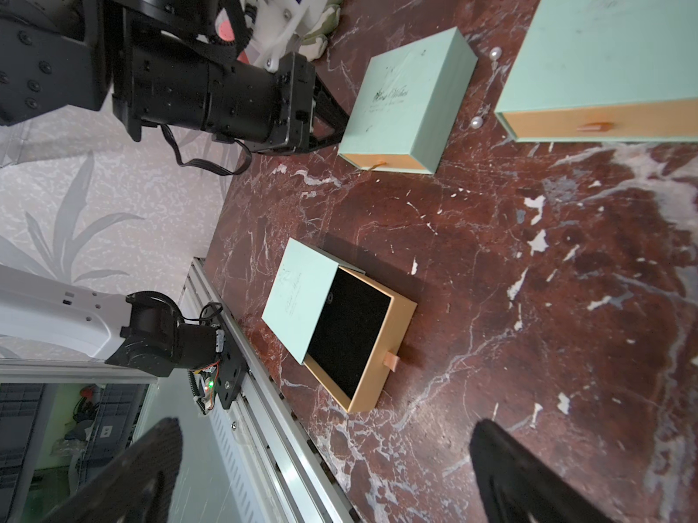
(1) Does the end effector need a leftward or rightward shift to align with the mint-green box at 415,84?
a) right b) left
Solution: a)
(2) Give the along-axis distance from the fingertip plane to the tan drawer at 549,126.
a) 0.019 m b) 0.065 m c) 0.120 m d) 0.035 m
Solution: c)
(3) Is the pointing axis of your fingers within 0.031 m of the drawer box at 339,320?
a) No b) Yes
Solution: a)
(4) how far should the hand go to the side and up or down to be in front of the tan drawer at 549,126
a) left by 0.127 m, down by 0.078 m b) right by 0.127 m, down by 0.078 m c) right by 0.127 m, up by 0.078 m d) left by 0.127 m, up by 0.078 m
Solution: c)
(5) Please estimate how far the mint-green box at 415,84 lies ahead of the gripper tips along its pointing axis.
a) 0.094 m b) 0.064 m c) 0.202 m d) 0.138 m
Solution: c)
